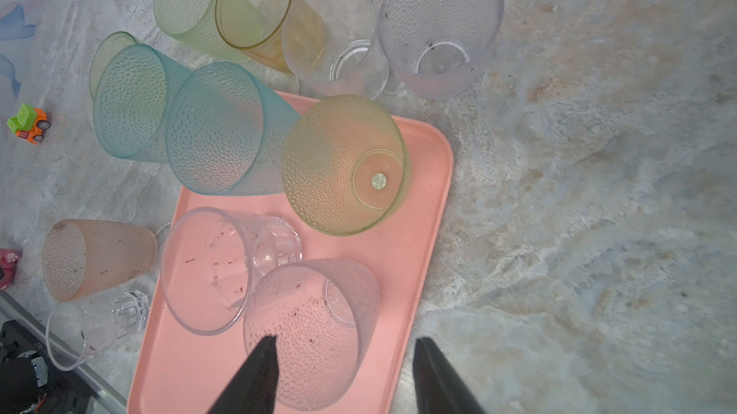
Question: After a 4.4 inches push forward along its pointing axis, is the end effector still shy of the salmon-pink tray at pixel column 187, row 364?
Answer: yep

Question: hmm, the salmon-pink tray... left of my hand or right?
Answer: left

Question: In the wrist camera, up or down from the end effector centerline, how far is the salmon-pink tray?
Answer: down 8.8 inches

